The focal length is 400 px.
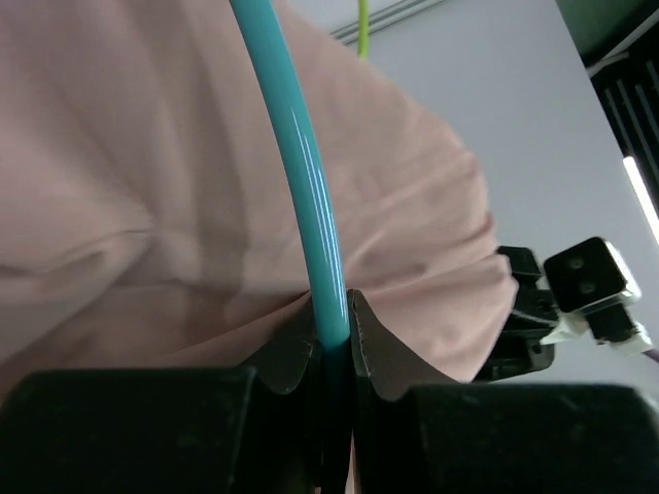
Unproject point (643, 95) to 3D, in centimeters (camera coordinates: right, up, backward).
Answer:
(178.3, 88.2, -230.0)

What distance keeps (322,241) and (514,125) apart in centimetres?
90.0

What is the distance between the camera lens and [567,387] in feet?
0.11

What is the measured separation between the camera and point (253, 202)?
0.449 ft

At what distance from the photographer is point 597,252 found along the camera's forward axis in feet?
0.80

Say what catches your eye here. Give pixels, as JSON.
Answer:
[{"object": "teal hanger", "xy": [307, 175]}]

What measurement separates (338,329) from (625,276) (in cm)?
21.2

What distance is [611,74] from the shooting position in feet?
8.17

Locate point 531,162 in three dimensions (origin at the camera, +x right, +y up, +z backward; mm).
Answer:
(422, 183, -855)

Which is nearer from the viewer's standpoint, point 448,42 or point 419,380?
point 419,380

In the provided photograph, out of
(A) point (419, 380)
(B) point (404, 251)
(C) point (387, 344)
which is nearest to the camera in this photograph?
(A) point (419, 380)

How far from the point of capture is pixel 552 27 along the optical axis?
0.85 metres

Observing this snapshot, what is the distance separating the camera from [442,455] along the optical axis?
0.03 m

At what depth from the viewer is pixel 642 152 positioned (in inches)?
97.72

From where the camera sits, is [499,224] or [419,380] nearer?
[419,380]

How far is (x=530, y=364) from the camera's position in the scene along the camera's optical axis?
0.760 ft

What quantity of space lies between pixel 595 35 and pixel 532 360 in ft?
8.56

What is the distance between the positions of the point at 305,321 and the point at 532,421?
0.266ft
